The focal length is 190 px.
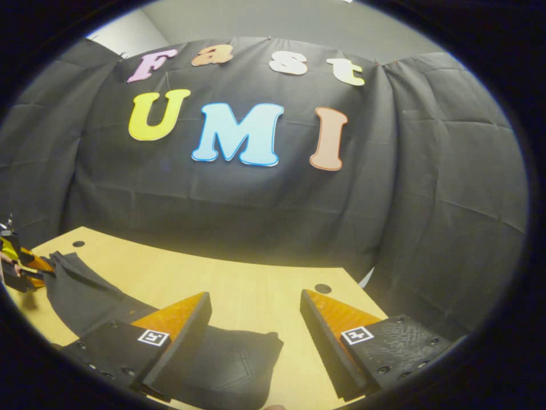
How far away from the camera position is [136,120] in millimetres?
619

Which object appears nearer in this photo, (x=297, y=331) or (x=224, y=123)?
(x=297, y=331)

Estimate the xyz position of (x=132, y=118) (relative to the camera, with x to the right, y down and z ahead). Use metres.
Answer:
(-0.689, -0.511, 0.615)

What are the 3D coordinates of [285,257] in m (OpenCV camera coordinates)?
(0.055, 0.250, 0.745)

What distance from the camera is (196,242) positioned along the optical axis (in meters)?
0.70

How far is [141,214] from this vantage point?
2.188 feet

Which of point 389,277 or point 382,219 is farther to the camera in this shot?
point 382,219

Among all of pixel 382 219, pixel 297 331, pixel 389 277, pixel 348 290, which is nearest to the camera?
pixel 297 331

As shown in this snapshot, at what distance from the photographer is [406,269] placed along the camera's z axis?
0.53m

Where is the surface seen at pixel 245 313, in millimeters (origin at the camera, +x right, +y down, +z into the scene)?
(-56, 271, 335)

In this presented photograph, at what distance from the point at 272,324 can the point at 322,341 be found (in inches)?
12.15

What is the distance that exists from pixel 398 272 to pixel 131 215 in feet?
3.96

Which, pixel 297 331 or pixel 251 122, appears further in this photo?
pixel 251 122

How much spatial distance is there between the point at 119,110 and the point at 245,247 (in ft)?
3.56

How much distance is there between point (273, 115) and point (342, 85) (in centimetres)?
43.4

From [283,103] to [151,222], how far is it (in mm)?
822

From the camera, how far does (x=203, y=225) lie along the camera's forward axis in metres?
0.69

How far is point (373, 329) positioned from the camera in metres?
0.06

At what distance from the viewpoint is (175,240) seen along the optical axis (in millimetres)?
692

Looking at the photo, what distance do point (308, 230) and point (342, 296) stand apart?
0.35 metres

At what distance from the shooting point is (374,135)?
0.69 metres

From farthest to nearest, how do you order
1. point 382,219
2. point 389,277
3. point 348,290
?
point 382,219 > point 389,277 > point 348,290

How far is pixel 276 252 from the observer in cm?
73.8
